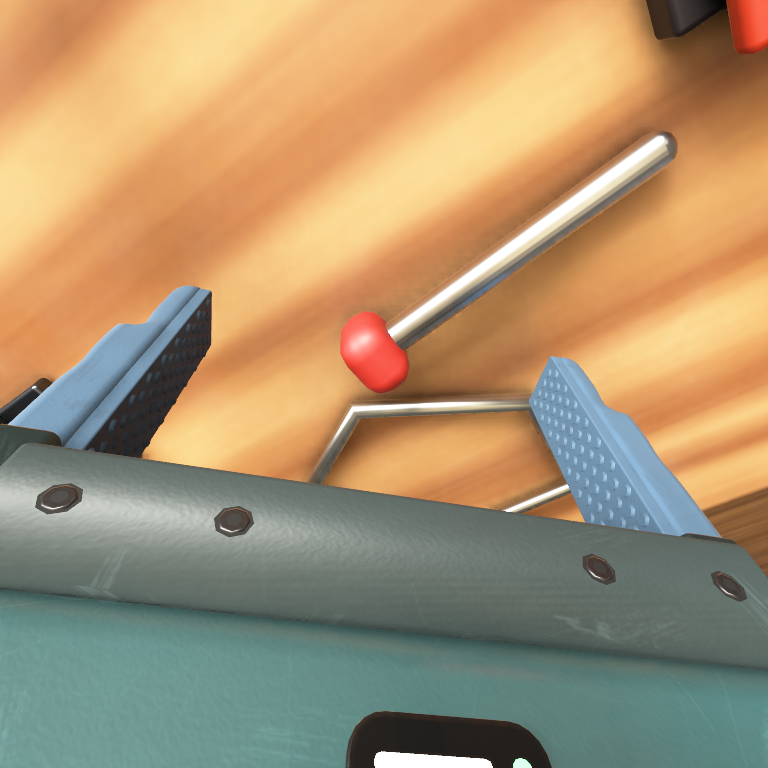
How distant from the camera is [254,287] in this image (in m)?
0.159

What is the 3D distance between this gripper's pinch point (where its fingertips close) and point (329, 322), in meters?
0.027

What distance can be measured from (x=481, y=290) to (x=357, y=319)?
1.64 inches

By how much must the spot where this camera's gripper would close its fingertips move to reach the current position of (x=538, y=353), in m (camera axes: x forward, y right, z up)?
(0.023, 0.060, 0.000)

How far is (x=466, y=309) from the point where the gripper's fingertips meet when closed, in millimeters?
36

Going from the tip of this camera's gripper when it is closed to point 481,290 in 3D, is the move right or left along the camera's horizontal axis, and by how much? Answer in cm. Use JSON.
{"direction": "right", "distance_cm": 3.1}

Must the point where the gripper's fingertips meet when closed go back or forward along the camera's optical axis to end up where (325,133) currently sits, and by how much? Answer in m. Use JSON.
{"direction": "back", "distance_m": 0.019}

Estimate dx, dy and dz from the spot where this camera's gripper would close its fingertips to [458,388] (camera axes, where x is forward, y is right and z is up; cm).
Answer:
(3.1, 3.0, -1.3)

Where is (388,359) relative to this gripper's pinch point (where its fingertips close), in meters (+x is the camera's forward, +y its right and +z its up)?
(-0.006, 0.002, -0.003)

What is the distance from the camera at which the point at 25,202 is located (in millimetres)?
143

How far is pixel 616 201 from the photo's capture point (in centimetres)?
13.5

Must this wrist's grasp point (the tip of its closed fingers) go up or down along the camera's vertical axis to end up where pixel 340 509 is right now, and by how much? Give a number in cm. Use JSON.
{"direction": "down", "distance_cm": 2.9}

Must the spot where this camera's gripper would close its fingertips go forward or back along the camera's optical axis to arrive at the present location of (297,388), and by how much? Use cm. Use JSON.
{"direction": "forward", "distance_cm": 3.0}

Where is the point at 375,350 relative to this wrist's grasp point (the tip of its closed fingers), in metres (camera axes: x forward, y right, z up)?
(-0.008, -0.002, -0.001)

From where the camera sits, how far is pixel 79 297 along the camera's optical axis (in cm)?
16.0

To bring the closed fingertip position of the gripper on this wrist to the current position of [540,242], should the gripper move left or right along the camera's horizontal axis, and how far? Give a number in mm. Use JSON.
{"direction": "right", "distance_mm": 48}

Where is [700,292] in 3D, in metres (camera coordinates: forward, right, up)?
(0.162, 0.113, 0.033)

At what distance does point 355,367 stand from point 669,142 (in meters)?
0.110

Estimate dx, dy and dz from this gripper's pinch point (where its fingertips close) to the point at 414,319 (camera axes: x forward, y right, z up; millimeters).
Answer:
(-4, 10, 10)
